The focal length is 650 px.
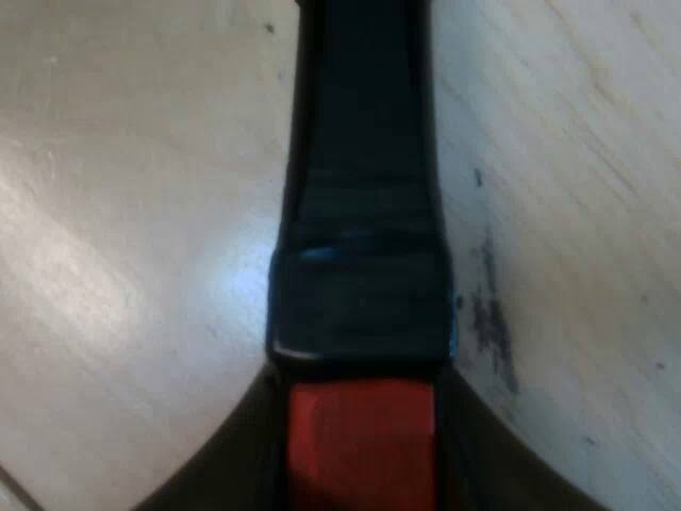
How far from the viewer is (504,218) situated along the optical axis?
0.453 ft

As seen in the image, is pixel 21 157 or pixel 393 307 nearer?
pixel 393 307

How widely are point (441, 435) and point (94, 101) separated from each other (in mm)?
101

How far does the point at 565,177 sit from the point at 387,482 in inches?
3.24

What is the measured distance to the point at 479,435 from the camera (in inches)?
3.21

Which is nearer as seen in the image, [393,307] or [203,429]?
[393,307]

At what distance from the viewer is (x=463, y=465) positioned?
0.247ft

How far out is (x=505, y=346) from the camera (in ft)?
0.447

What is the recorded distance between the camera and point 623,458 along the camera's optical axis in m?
0.135

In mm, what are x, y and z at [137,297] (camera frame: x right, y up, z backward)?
(-44, -6, -135)

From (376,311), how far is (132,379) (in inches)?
2.68

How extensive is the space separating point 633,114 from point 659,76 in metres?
0.010

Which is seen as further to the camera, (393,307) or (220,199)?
(220,199)

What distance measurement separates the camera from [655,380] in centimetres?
13.7

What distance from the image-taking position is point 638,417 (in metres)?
0.136

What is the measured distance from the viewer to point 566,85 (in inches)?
5.51

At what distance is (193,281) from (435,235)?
6.1 cm

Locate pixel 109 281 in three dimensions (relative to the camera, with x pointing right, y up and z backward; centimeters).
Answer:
(-5.0, -0.3, -13.5)

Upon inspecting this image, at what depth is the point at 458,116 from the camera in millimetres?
139

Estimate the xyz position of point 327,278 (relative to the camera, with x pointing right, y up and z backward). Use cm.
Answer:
(-0.3, -0.2, -9.1)

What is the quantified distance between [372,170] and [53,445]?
8.9 centimetres
